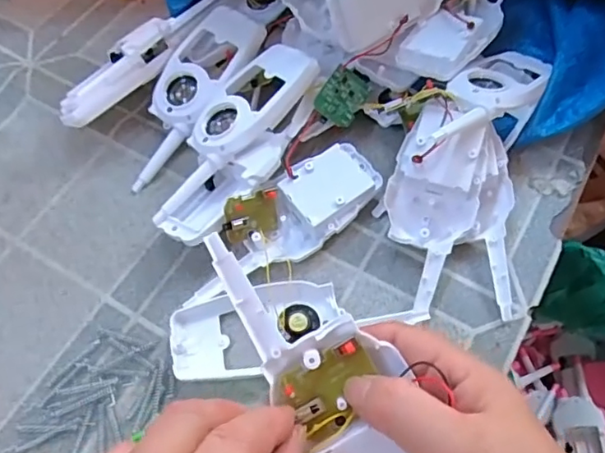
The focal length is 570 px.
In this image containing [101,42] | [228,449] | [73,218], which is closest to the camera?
[228,449]

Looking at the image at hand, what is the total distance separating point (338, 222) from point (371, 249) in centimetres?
3.2

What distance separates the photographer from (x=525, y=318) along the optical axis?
380mm

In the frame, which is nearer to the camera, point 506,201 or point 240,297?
point 240,297

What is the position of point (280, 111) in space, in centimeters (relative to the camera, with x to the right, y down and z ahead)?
(-1.6, -8.6, 42.3)

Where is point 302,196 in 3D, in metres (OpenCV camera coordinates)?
(0.000, -0.022, 0.412)

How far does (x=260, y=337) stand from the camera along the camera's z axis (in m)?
0.247

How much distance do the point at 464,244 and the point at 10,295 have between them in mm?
330

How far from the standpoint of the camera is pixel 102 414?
14.62 inches

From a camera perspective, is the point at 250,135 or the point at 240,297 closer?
the point at 240,297

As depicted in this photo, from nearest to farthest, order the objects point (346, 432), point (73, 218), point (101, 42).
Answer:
point (346, 432) < point (73, 218) < point (101, 42)

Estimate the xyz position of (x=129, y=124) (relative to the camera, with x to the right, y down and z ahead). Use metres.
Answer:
(-0.144, -0.085, 0.484)

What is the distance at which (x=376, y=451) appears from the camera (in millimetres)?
237

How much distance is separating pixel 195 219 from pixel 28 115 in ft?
0.635

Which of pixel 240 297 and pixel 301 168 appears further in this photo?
pixel 301 168

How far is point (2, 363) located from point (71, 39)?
299 millimetres

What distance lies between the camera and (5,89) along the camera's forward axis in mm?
511

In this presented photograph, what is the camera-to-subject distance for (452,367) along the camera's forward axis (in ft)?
0.790

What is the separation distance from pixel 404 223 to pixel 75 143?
0.278m

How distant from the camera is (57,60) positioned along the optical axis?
0.528 metres

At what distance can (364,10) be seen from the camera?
1.365 feet

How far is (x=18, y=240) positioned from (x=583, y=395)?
725mm

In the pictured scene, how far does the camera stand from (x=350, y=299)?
400 mm
